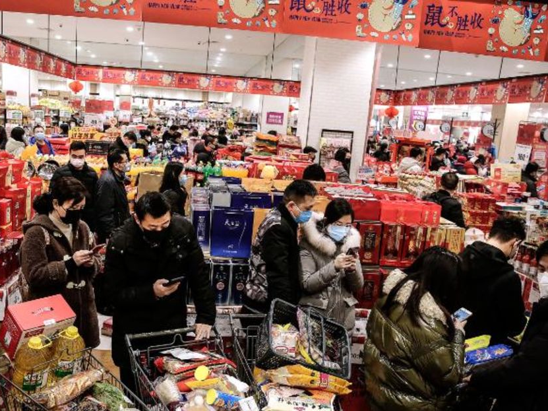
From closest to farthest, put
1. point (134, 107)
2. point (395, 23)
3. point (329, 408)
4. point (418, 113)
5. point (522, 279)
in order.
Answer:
point (329, 408) → point (522, 279) → point (395, 23) → point (418, 113) → point (134, 107)

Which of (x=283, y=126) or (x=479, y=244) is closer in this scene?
(x=479, y=244)

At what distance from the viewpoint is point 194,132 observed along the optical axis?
15561 millimetres

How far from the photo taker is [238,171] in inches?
272

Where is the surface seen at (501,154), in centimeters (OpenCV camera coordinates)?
(844, -192, 1901)

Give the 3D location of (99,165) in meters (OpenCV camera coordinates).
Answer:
(-3.00, -0.68, 8.36)

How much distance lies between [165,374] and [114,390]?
0.82 ft

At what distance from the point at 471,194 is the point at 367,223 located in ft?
15.0

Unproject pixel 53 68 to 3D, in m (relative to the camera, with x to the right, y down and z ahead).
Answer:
(-7.21, -4.47, 15.76)

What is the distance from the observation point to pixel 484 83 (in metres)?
15.3

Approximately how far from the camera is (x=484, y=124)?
789 inches

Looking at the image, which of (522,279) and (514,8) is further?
(514,8)

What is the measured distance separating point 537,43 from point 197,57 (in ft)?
59.8

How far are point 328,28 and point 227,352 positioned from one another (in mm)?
4138

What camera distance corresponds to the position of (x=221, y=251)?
4.41m

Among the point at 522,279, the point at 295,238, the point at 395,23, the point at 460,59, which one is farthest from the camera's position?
the point at 460,59

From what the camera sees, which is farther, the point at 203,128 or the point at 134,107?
the point at 134,107

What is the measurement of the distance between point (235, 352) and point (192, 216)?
6.98ft

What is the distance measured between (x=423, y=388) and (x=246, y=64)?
76.0ft

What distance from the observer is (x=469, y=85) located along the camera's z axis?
53.4 feet

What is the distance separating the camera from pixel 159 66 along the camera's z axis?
89.1ft

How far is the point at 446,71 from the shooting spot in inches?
802

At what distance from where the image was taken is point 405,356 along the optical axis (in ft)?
8.65
